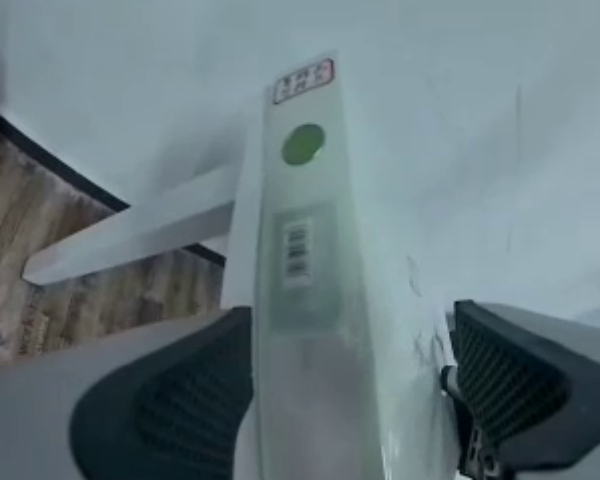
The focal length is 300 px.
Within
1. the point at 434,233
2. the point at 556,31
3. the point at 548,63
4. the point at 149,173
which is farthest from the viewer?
the point at 434,233

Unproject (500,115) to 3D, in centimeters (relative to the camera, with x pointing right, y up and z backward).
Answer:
(38.7, 22.6, -46.8)

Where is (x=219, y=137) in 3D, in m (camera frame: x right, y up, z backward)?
(-0.157, 0.187, -0.552)

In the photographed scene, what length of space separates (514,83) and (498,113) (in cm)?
7.6

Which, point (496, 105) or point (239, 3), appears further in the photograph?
point (496, 105)

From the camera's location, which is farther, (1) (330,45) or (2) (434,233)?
(2) (434,233)

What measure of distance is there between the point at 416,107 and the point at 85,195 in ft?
2.75

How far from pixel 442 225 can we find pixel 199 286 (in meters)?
0.87

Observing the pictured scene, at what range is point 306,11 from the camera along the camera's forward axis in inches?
12.79

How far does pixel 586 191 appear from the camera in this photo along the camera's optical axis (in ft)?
2.36

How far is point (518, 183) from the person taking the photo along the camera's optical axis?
0.68 metres

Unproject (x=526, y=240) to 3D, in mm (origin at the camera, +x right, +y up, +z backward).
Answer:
(894, -46, -1025)

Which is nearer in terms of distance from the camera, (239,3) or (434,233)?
(239,3)

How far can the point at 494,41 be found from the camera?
0.33 m

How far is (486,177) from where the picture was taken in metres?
0.65

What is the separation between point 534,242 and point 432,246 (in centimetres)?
50.0

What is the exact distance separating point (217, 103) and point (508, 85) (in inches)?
20.40

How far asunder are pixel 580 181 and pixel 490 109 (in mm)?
540

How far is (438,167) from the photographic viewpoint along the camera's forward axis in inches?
24.45

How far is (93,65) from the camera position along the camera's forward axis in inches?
15.97

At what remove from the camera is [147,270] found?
943mm

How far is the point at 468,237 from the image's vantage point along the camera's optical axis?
967 mm

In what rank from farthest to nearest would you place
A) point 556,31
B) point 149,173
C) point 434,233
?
1. point 434,233
2. point 149,173
3. point 556,31
